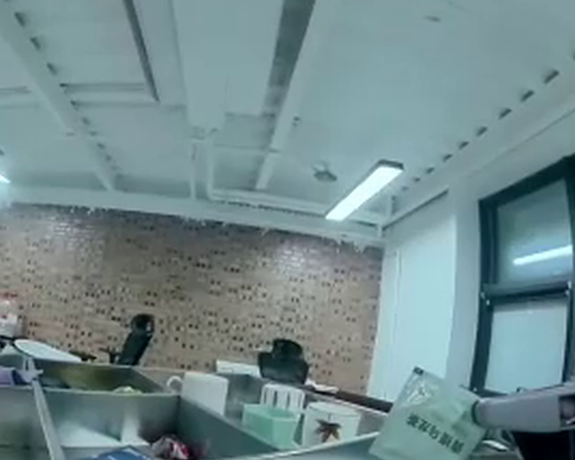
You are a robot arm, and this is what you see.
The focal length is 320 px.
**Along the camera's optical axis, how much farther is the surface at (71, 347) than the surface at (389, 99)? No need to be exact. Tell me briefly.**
Looks like 41 cm.

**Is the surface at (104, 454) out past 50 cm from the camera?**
No

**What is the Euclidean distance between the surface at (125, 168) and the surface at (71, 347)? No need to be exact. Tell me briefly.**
~219 cm

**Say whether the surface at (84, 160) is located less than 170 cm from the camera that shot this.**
No

